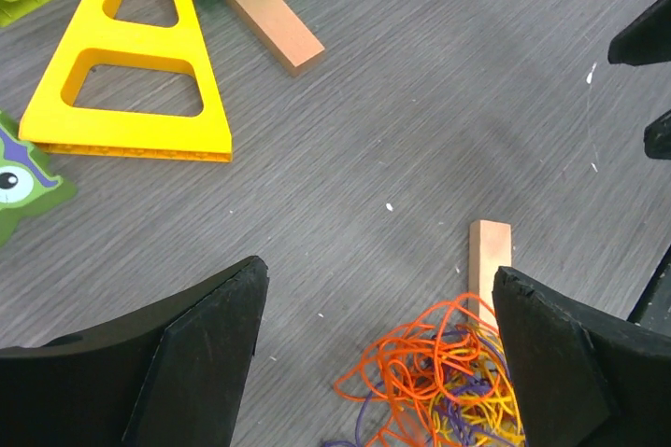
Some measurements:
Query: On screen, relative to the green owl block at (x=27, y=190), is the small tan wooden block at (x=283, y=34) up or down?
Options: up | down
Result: up
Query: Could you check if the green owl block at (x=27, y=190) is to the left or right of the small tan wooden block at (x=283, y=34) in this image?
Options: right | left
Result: left
